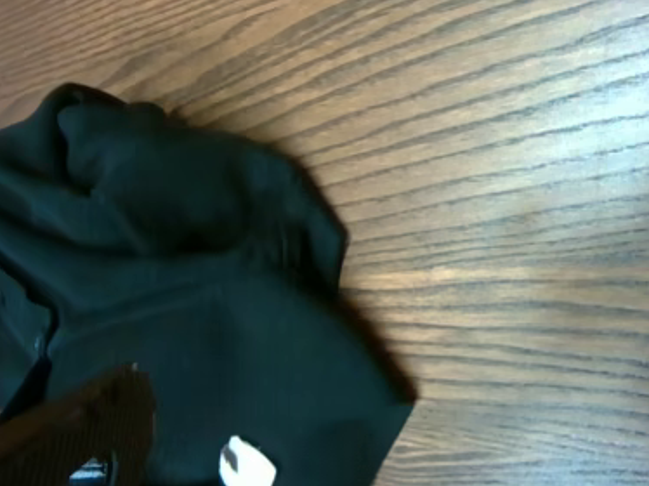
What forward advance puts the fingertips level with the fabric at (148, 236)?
0.117 m
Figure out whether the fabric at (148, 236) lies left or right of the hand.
Left
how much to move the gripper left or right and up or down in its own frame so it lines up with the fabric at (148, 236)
0.101 m left, then 0.036 m down
